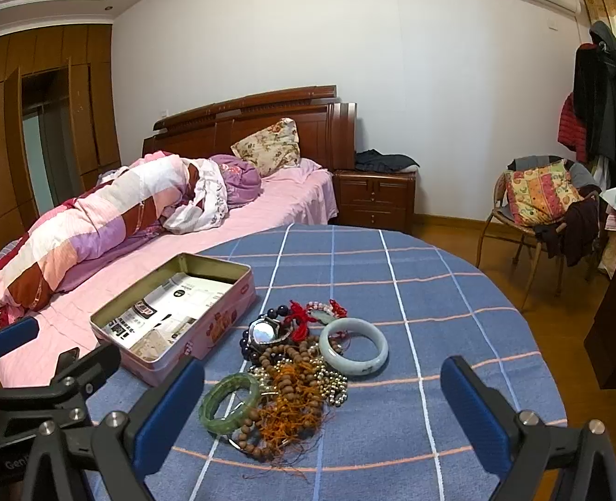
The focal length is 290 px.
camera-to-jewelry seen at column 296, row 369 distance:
0.24 metres
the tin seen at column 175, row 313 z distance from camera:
0.36 metres
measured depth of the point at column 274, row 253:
0.50 metres
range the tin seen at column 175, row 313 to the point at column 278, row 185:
1.35 metres
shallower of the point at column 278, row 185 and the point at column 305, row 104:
The point at column 278, row 185
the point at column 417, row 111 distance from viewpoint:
1.77 metres
